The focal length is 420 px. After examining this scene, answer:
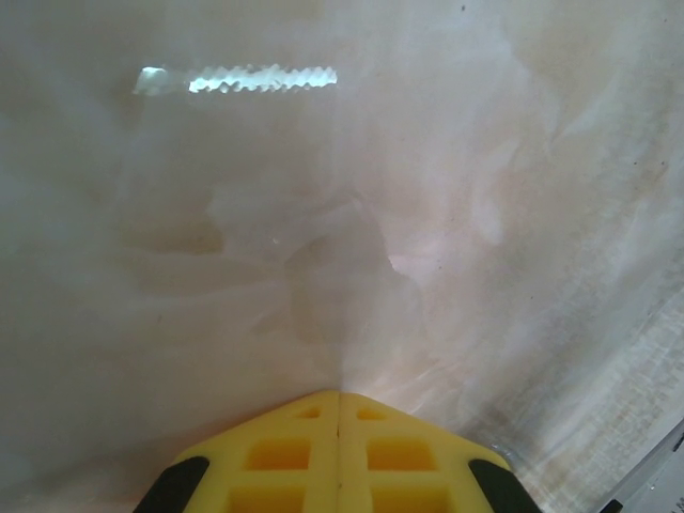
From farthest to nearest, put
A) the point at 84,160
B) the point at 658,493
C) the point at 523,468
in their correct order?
the point at 658,493 > the point at 523,468 > the point at 84,160

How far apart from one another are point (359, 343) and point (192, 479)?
42 millimetres

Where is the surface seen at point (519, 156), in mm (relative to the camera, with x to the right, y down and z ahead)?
(41, -23, 92)

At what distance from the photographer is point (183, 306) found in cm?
6.2

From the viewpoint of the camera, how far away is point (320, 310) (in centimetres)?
7.8

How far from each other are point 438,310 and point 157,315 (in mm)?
65

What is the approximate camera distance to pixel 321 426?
0.07 meters

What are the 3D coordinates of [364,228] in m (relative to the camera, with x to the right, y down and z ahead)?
(0.005, -0.006, 0.075)

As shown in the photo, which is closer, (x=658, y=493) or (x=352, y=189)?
(x=352, y=189)

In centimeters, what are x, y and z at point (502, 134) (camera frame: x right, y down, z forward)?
(3.4, -2.6, 8.5)

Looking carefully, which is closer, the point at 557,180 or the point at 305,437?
the point at 305,437

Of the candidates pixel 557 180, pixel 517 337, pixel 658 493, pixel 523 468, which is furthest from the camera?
pixel 658 493

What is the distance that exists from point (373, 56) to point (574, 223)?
3.50 inches

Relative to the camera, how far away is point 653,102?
0.378 ft

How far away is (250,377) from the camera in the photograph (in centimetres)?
7.6

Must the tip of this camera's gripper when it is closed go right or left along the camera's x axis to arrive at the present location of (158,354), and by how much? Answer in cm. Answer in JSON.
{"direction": "left", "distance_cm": 2.7}

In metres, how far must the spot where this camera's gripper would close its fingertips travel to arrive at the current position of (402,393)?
0.02

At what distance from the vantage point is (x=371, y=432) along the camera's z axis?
0.07 meters

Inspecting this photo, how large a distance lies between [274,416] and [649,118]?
0.421 ft

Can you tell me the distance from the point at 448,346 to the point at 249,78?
0.276 ft

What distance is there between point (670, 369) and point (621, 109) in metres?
0.29

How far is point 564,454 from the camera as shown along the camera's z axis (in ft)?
0.80

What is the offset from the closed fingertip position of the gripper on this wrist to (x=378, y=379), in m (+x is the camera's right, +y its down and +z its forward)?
(0.010, -0.006, 0.006)

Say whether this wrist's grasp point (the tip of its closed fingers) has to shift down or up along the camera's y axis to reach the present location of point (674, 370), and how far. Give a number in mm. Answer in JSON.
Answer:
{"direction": "down", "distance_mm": 51}

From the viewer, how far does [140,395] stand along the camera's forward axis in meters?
0.07

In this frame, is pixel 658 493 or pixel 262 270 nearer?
pixel 262 270

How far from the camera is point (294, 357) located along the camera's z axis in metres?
0.08
